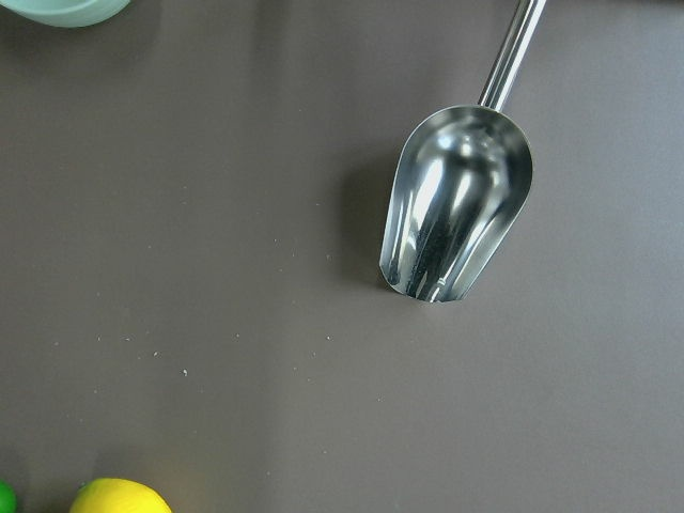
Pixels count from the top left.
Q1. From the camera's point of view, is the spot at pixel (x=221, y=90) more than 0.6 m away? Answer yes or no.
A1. no

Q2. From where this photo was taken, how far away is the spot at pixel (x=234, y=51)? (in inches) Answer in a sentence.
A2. Along the camera's viewing axis, the spot at pixel (x=234, y=51) is 15.9 in out.

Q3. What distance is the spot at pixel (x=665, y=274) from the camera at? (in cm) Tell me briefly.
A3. The depth of the spot at pixel (x=665, y=274) is 39.9 cm.

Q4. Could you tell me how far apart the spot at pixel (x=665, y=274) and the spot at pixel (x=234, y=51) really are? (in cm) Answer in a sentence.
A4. The actual distance between the spot at pixel (x=665, y=274) and the spot at pixel (x=234, y=51) is close to 39.4 cm.

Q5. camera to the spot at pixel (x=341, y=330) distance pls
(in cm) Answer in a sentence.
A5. The camera sees the spot at pixel (x=341, y=330) at a depth of 38.9 cm.

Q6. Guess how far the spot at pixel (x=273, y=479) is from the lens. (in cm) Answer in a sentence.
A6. The spot at pixel (x=273, y=479) is at a depth of 37.9 cm.

